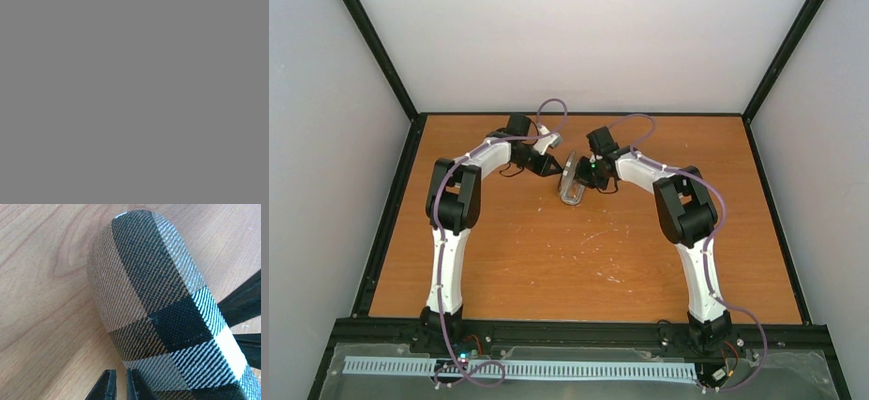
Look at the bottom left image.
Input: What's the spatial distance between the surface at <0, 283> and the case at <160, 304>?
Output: 93 mm.
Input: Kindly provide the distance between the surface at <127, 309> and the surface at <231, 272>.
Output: 177 mm.
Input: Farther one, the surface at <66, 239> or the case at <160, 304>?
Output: The surface at <66, 239>.
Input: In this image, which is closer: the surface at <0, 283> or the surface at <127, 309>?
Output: The surface at <127, 309>.
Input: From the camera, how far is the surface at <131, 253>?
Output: 81 mm.
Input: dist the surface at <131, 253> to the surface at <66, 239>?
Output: 75 mm.
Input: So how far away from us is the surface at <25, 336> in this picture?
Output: 108 mm.
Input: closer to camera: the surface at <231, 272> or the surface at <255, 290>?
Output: The surface at <255, 290>.
